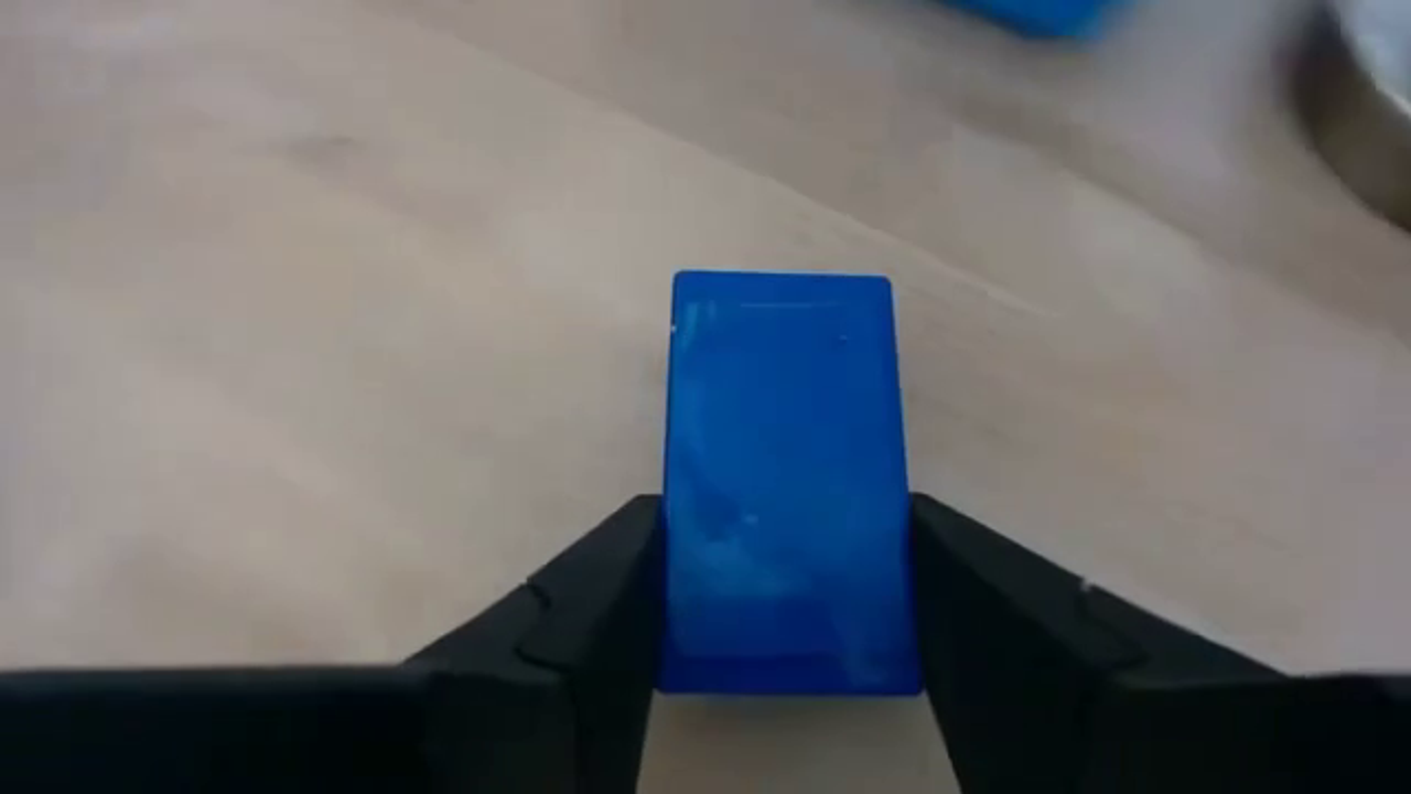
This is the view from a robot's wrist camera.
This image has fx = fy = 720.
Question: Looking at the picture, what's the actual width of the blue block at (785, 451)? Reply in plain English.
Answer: 3.3 centimeters

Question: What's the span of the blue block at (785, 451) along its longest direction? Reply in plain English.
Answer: 6.0 centimeters or so.

